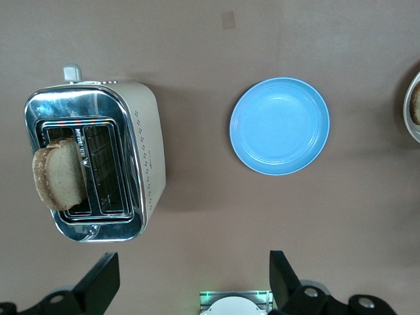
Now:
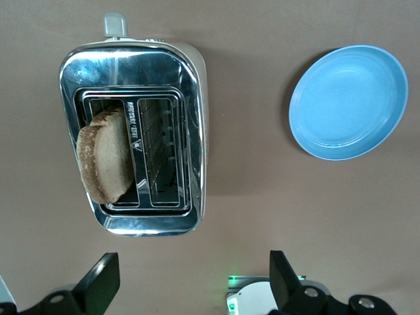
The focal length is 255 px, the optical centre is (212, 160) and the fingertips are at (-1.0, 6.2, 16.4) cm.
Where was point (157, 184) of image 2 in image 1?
[111, 197]
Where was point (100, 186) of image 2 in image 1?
[51, 194]
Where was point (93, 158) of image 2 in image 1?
[45, 171]
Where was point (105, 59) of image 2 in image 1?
[56, 98]
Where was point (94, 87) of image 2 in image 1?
[49, 119]
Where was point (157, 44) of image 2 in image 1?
[95, 86]
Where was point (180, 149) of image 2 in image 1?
[119, 165]
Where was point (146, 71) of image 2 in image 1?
[87, 106]
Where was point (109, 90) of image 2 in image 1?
[61, 120]
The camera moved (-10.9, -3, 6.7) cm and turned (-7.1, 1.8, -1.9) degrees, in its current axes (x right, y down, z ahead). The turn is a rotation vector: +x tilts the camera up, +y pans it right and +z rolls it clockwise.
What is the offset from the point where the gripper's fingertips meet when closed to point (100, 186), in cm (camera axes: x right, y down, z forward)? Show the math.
Match in image 1: (51, 194)
Lens distortion: small
Corrected for the turn = (51, 194) rotated by (7.1, -1.8, 1.9) degrees = (40, 157)
Shift in x = 40 − 100 = -60 px
Pixels from centre = 40 − 212 = -172 px
Depth = (focal length × move right − pixels from centre × move ahead) ÷ shift = (255 × (-10.9) − (-172) × 6.7) ÷ (-60) = (-2779.5 − (-1152.4)) ÷ (-60) = -1627.1 ÷ (-60) = 27.1 cm
Right of the camera = (x − centre x) × depth ÷ focal length = (100 − 212) × 27.1 ÷ 255 = -11.9 cm
Down from the camera = (y − centre y) × depth ÷ focal length = (186 − 160) × 27.1 ÷ 255 = 2.8 cm
Offset = (right, down, depth) − fingertips = (-11.9, 2.8, 27.1) − (-1.0, 6.2, 16.4) = (-10.9, -3.4, 10.7) cm
Would the fingertips close on that exact spot? no
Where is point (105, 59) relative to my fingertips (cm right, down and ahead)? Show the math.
Match in image 1: (56, 98)
Lens distortion: small
Corrected for the turn = (56, 98) rotated by (7.1, -1.8, 1.9) degrees = (41, 56)
Shift in x = 41 − 105 = -64 px
Pixels from centre = 41 − 212 = -171 px
Depth = (focal length × move right − pixels from centre × move ahead) ÷ shift = (255 × (-10.9) − (-171) × 6.7) ÷ (-64) = (-2779.5 − (-1145.7)) ÷ (-64) = -1633.8 ÷ (-64) = 25.5 cm
Right of the camera = (x − centre x) × depth ÷ focal length = (105 − 212) × 25.5 ÷ 255 = -10.7 cm
Down from the camera = (y − centre y) × depth ÷ focal length = (59 − 160) × 25.5 ÷ 255 = -10.1 cm
Offset = (right, down, depth) − fingertips = (-10.7, -10.1, 25.5) − (-1.0, 6.2, 16.4) = (-9.7, -16.3, 9.1) cm
Would the fingertips close on that exact spot? no
